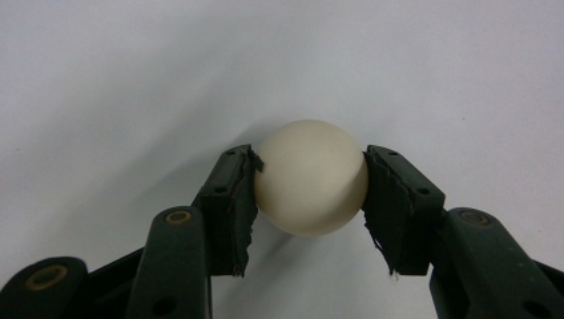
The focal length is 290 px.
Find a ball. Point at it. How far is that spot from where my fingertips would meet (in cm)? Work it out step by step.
Where the fingertips would meet: pixel (306, 178), depth ≈ 11.4 cm
Ball: pixel (311, 178), depth ≈ 7.4 cm
Ahead = object depth − fingertip depth = 7.4 − 11.4 = -4.0 cm
Right of the fingertips ≈ -0.2 cm
Down from the fingertips ≈ -0.3 cm
Distance = √(ahead² + right² + down²) = √((-4.0)² + (-0.2)² + (-0.3)²) = 4.0 cm
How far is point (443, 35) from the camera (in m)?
0.135
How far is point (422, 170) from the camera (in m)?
0.129
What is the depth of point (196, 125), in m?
0.125
